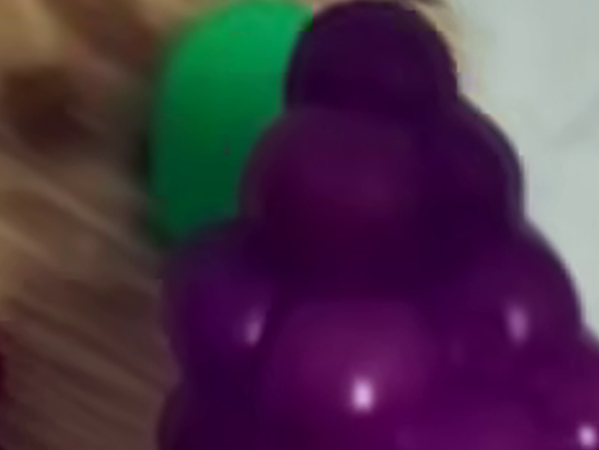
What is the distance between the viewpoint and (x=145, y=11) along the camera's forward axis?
0.333 metres

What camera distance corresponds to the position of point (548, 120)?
357 millimetres

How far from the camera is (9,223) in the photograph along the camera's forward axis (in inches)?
12.42

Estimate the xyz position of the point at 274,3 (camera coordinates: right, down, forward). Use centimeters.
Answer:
(-0.8, -6.4, 28.9)

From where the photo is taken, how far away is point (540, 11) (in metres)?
0.362

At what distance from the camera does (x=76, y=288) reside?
1.039 ft

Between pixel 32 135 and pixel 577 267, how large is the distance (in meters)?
0.195

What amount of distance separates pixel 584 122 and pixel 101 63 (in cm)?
17.5

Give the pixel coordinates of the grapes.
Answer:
[396, 440]

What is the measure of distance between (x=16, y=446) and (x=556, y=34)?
23.9 centimetres

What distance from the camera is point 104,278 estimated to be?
319mm

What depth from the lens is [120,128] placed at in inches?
12.85

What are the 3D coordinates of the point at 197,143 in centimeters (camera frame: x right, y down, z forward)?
(-2.9, -2.3, 28.7)

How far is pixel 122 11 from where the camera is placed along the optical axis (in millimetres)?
332
